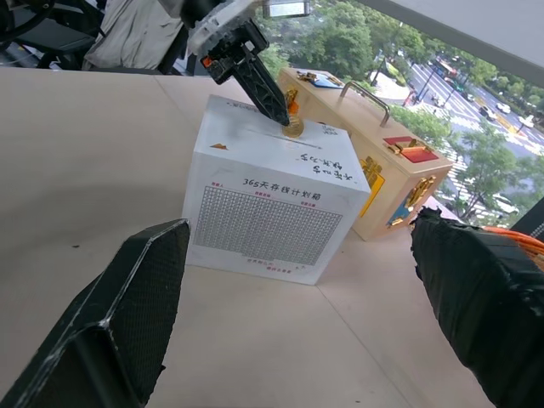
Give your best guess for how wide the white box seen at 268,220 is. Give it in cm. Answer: It's about 15.6 cm across.
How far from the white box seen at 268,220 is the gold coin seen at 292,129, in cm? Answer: About 9.5 cm, straight-line.
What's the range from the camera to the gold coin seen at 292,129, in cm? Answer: 33.4 cm, roughly.
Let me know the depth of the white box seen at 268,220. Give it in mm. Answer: Somewhere near 312 mm.
